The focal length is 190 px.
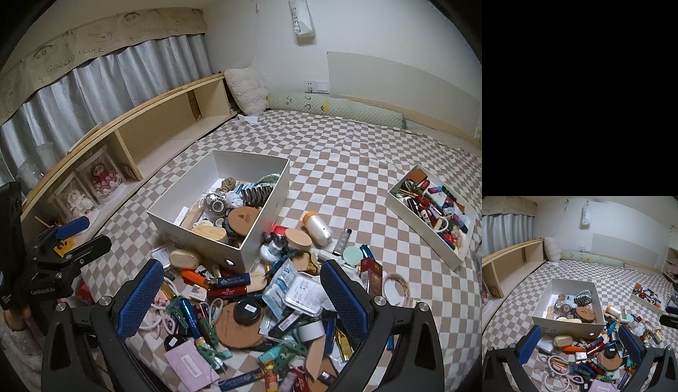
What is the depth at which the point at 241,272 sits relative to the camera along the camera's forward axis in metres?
0.373

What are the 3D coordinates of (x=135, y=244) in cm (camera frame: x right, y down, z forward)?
(-32.1, 10.9, 48.0)

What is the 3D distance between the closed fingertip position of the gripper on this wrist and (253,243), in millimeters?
238

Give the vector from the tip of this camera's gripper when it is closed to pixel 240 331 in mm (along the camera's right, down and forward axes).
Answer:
(-6, 181, 147)

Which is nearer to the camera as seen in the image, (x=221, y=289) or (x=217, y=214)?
(x=221, y=289)

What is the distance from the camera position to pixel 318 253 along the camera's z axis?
1.170 ft

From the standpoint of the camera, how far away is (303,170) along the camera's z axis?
61.0cm

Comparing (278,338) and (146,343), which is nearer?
(278,338)

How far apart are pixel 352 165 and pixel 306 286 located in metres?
0.483

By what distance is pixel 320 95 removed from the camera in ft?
3.117

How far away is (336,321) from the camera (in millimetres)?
242

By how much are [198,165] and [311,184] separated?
35.5cm

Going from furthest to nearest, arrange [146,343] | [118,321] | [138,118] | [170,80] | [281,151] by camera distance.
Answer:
1. [170,80]
2. [138,118]
3. [281,151]
4. [146,343]
5. [118,321]

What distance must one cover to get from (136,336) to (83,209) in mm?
549

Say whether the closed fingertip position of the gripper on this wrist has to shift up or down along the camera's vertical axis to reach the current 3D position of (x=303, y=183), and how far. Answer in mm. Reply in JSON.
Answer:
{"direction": "up", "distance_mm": 112}

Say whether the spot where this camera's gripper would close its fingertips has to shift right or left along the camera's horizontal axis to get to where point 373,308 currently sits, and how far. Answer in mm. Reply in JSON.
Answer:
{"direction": "right", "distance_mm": 58}

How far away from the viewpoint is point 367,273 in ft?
0.852

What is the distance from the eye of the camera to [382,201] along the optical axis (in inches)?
17.13

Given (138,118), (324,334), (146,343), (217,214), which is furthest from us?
(138,118)

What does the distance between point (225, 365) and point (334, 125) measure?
105.0cm

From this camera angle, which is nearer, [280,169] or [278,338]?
[278,338]

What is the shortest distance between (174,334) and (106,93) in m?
1.056

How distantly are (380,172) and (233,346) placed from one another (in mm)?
669

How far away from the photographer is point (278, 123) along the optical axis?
0.920 meters

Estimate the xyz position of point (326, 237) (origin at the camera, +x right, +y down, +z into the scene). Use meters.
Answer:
(0.179, 0.065, 0.368)

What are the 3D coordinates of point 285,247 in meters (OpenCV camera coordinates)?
(0.086, 0.082, 0.360)

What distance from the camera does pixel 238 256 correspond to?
1.061 ft
